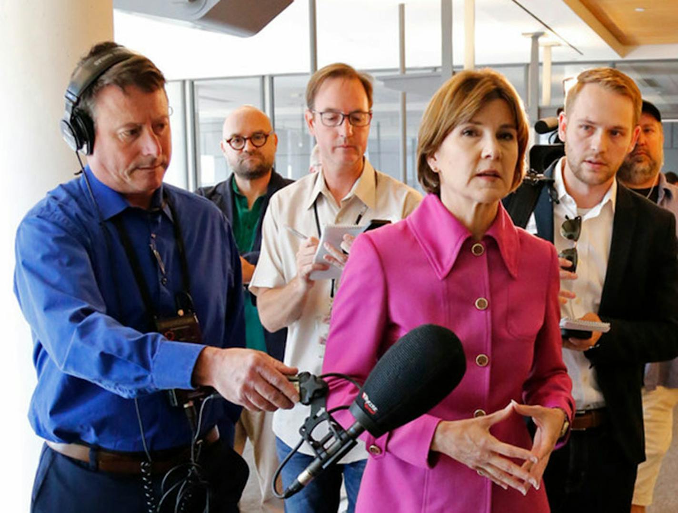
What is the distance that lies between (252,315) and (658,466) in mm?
1710

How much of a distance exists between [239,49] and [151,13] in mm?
9605

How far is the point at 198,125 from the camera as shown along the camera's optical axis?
47.7 ft

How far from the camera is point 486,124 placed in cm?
170

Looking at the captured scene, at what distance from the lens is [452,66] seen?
281 inches

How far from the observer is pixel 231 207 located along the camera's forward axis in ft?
13.7

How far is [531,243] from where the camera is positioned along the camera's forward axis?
70.6 inches

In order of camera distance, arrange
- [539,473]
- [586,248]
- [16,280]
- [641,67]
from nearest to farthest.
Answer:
[539,473] < [16,280] < [586,248] < [641,67]

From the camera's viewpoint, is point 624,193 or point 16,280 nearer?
point 16,280

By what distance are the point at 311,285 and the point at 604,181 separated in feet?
2.80

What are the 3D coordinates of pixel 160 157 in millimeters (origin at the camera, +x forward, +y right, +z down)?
(1820, -376, -209)

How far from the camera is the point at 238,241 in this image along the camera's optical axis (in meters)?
4.08

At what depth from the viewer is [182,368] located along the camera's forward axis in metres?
1.55

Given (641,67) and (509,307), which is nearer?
(509,307)

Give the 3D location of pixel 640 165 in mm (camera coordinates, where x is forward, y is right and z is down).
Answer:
(3652, 1276, -387)

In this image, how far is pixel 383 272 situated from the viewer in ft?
5.38

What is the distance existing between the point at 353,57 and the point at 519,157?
11.8m

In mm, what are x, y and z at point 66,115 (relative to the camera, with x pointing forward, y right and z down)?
(1852, -583, -301)

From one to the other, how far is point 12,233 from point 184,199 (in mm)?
883

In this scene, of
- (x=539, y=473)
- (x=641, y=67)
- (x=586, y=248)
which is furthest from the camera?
(x=641, y=67)

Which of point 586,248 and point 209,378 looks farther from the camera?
point 586,248

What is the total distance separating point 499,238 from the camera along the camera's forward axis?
1710 mm

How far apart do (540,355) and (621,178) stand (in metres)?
2.24
